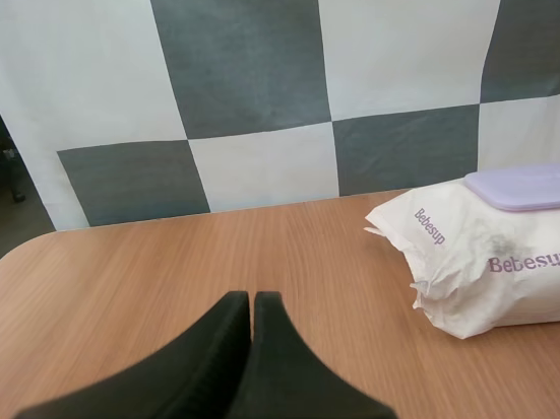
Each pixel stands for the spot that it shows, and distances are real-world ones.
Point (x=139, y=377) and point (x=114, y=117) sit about 41.5 cm from each other.
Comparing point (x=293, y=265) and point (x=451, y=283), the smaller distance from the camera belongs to point (x=451, y=283).
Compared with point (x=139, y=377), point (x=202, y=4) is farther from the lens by 29.9 cm.
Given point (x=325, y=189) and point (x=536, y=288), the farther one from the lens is point (x=325, y=189).
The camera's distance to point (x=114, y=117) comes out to 42.8 cm.
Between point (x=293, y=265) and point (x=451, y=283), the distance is 15.5 cm.
